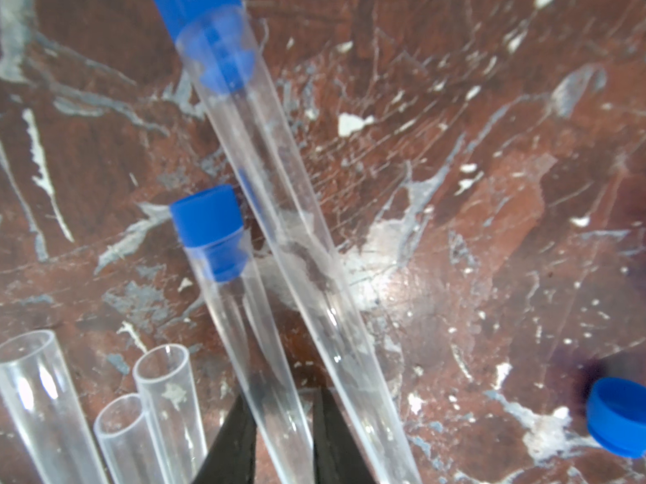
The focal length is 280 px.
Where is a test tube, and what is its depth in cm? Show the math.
Pixel: (163, 372)
Endpoints: (148, 425), (200, 415)
Size in the image = sqrt((200 - 148)**2 + (425 - 415)**2) = 53 px
Actual size ~ 1.8 cm
Depth = focal length * actual size / size in the image = 280 * 1.8 / 53 = 9.5 cm
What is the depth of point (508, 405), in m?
0.10
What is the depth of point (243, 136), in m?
0.07
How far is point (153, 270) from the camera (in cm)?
8.2
